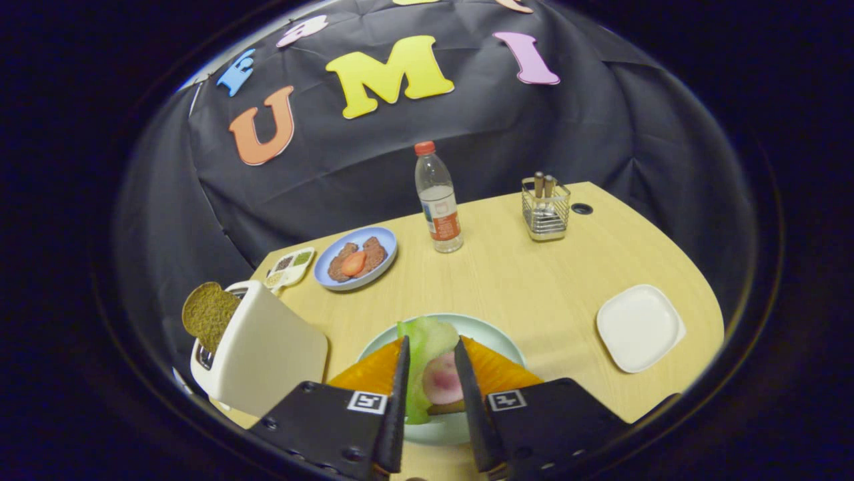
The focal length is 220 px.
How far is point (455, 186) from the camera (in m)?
0.677
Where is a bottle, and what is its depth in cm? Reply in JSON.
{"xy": [434, 184], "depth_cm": 34.0}
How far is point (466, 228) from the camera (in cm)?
49.2
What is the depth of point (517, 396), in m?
0.060
